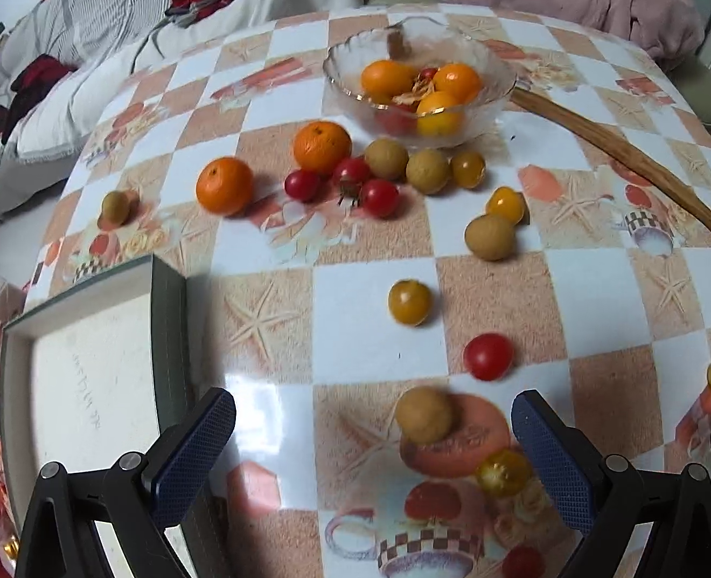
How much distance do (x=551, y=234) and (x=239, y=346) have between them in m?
0.191

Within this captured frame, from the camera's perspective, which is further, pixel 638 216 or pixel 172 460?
pixel 638 216

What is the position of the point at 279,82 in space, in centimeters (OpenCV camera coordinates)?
(-7.2, -19.2, 26.0)

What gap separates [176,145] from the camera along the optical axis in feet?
0.811

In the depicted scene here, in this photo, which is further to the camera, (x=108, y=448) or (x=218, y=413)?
(x=108, y=448)

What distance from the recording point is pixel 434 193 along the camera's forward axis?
19.2 centimetres

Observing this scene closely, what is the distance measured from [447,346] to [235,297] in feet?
0.392

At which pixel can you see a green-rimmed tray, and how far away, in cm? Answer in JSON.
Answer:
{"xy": [169, 326], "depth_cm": 16.3}

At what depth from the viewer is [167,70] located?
0.312 meters

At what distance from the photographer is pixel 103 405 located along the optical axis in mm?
162

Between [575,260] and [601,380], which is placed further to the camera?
[575,260]

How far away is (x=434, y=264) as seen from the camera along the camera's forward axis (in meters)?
0.175

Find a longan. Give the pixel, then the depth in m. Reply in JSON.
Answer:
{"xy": [425, 415], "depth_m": 0.129}

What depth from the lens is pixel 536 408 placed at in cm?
8.7

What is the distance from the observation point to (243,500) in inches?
5.48

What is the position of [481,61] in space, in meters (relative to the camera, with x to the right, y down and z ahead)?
(0.092, -0.172, 0.195)

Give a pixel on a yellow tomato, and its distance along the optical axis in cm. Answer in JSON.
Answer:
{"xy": [503, 473], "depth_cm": 11.5}

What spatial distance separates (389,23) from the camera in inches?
10.90

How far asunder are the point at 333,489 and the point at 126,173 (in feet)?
1.022

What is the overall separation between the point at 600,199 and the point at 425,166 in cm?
12.9

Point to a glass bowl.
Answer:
(498, 83)
